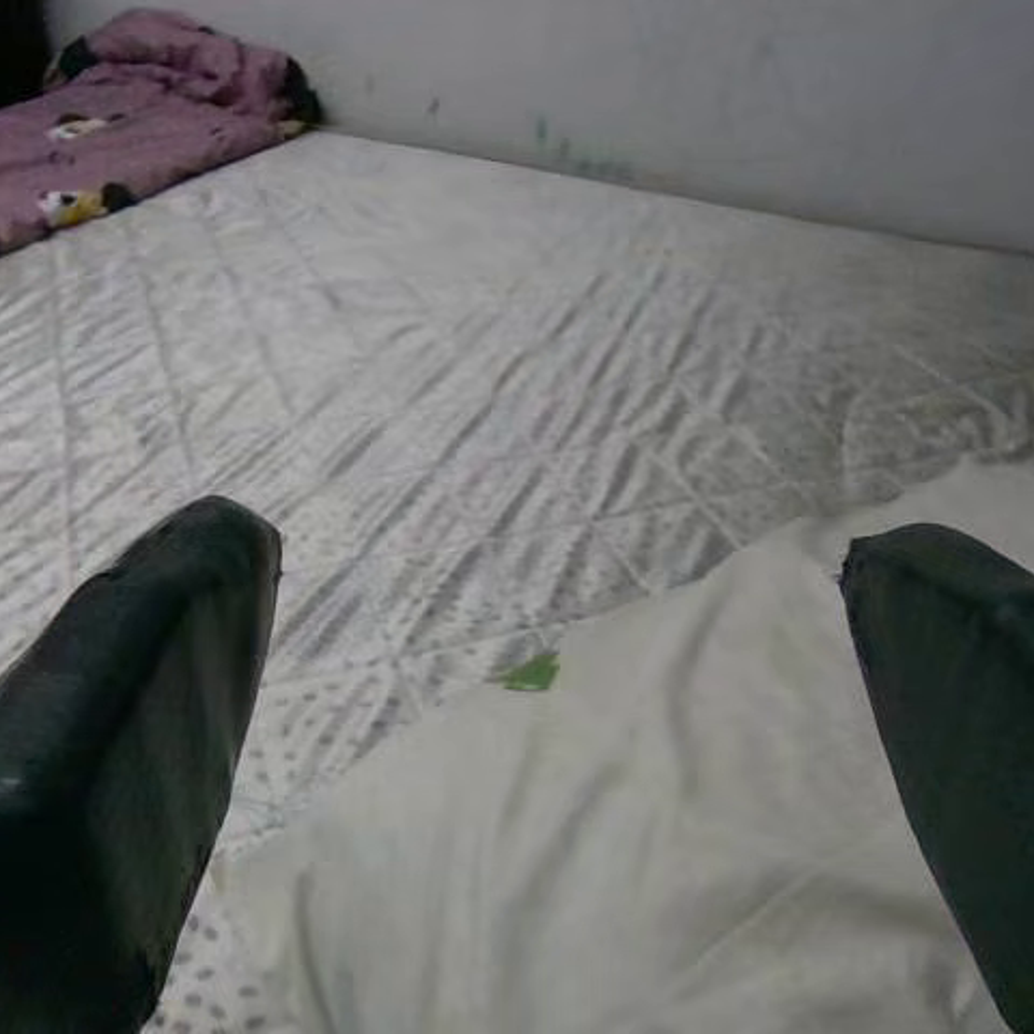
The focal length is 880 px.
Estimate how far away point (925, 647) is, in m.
0.09
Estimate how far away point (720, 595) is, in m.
0.44
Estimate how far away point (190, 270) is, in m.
1.04
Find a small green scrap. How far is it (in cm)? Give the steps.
Position in the image: (531, 671)
Edge pixels: (512, 689), (558, 662)
Size in the image = √((558 − 512)² + (689 − 662)²) = 53 px
Actual size ≈ 2.7 cm
Depth = focal length × actual size ÷ size in the image = 880 × 2.7 ÷ 53 = 44.8 cm
